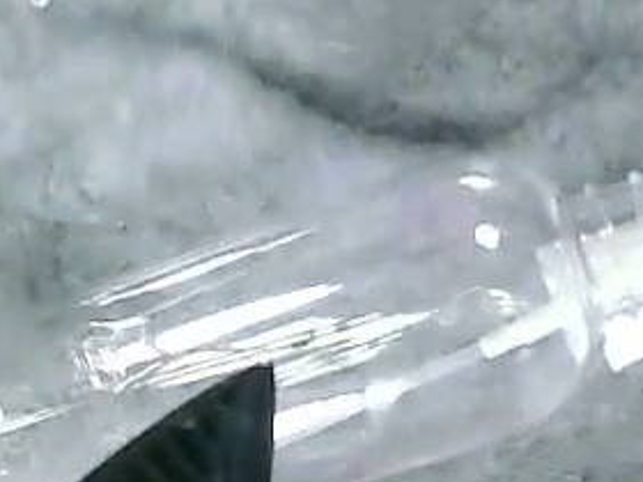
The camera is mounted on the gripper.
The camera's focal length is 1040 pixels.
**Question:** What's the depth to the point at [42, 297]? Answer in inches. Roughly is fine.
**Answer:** 7 in

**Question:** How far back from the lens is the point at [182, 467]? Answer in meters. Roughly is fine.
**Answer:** 0.11 m

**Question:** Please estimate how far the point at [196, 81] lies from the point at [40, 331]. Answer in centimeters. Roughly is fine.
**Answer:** 6 cm

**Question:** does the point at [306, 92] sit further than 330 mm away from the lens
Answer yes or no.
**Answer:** no

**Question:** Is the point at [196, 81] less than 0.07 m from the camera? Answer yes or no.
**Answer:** no

